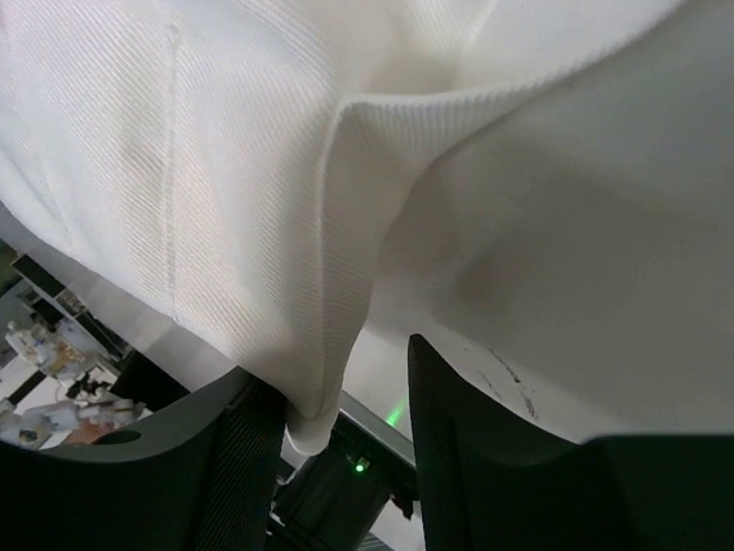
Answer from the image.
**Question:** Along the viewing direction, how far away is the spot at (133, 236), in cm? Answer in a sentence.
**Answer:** Looking through the camera, the spot at (133, 236) is about 11.2 cm away.

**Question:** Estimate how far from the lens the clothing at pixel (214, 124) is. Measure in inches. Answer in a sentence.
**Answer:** The clothing at pixel (214, 124) is at a depth of 3.6 in.

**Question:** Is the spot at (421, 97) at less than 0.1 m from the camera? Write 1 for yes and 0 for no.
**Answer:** 1

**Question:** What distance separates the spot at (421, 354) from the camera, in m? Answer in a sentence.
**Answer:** The camera is separated from the spot at (421, 354) by 0.122 m.

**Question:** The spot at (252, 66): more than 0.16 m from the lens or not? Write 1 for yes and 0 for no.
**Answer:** 0

